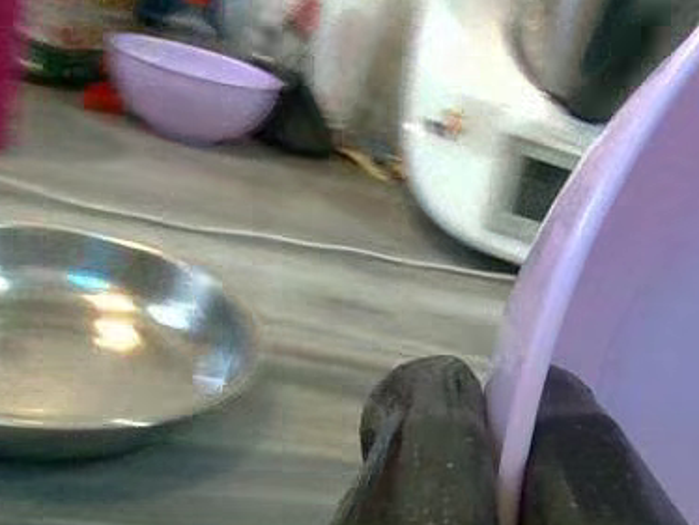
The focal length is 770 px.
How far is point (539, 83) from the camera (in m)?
0.61
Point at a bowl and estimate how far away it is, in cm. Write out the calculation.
Pixel: (159, 75)
Opposite edges: (110, 71), (266, 116)
Size in the image = √((266 − 110)² + (116 − 71)²) = 162 px
Physical size ≈ 13.1 cm
Depth = focal length × physical size / size in the image = 770 × 13.1 / 162 = 62.3 cm
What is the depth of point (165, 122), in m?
0.64
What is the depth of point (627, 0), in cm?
56.0
